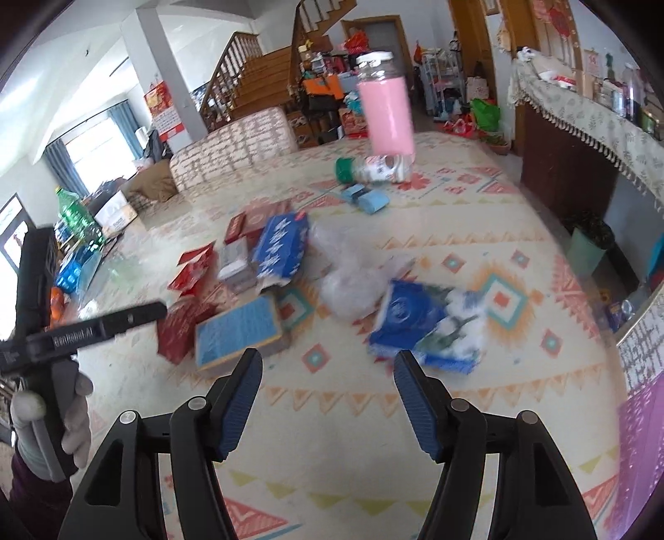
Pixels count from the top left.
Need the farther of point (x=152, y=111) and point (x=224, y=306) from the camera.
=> The farther one is point (x=152, y=111).
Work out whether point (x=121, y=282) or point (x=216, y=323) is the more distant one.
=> I'd go with point (x=121, y=282).
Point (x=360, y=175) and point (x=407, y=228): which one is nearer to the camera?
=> Point (x=407, y=228) is closer.
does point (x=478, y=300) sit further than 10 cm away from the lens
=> Yes
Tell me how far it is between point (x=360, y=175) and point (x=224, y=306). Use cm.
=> It's about 23.8 cm.
